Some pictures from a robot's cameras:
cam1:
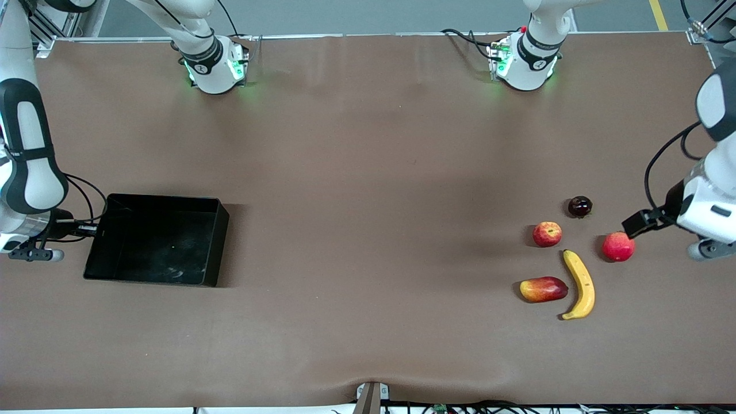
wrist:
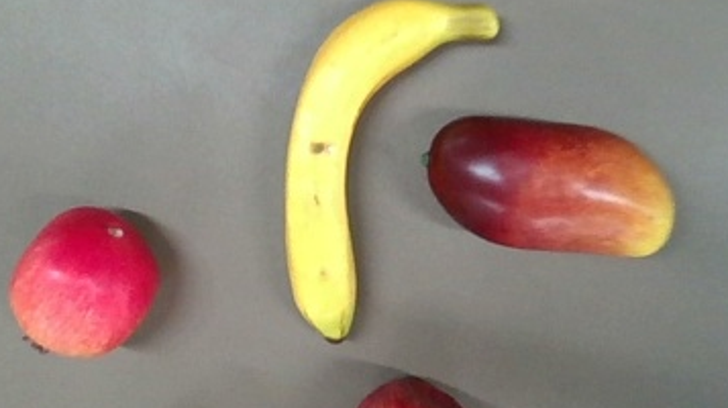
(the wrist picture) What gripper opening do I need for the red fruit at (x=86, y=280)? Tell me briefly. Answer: Best guess: 0.081 m.
